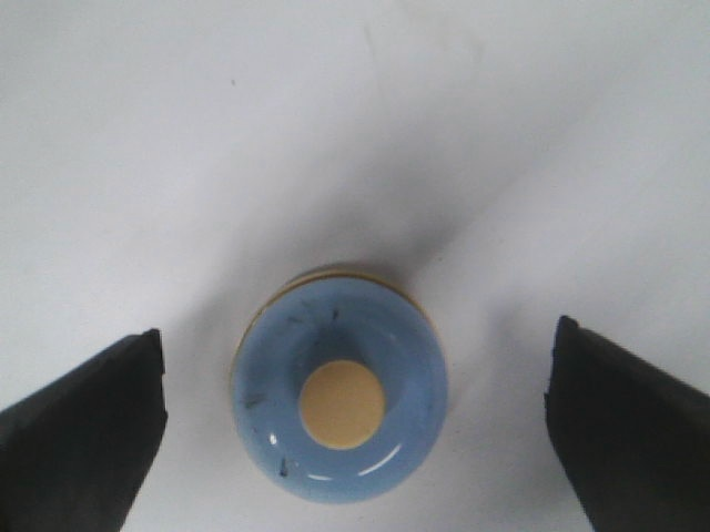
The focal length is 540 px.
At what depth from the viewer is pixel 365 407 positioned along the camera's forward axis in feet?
0.410

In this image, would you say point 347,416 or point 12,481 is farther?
point 347,416

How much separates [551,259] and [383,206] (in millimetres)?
56

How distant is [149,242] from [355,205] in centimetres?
6.3

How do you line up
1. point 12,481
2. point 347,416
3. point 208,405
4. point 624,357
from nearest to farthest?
point 12,481
point 624,357
point 347,416
point 208,405

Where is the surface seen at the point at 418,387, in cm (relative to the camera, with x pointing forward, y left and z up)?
(13.4, -1.5, -3.6)

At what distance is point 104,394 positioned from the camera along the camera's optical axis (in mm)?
83

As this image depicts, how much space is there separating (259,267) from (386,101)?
2.59 inches

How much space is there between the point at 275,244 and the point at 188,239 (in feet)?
0.087

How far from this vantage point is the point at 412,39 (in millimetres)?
174

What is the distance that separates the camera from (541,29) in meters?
0.176

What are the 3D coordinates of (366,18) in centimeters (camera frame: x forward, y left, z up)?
(17.3, -0.3, 7.1)

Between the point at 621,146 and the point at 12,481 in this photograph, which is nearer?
the point at 12,481

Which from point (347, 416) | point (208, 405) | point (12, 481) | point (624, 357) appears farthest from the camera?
point (208, 405)

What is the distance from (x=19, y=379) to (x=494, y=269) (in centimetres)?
14.5

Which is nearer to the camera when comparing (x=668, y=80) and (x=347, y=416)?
(x=347, y=416)

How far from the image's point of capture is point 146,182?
0.545 ft

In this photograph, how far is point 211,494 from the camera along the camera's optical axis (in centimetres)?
16.0

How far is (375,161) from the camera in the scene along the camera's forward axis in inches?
6.72

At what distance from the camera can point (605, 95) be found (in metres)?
0.177

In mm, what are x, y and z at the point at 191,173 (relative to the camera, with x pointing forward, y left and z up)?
(167, 50, 21)

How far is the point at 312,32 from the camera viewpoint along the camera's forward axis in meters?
0.172

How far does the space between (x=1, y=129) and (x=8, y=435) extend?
133 mm
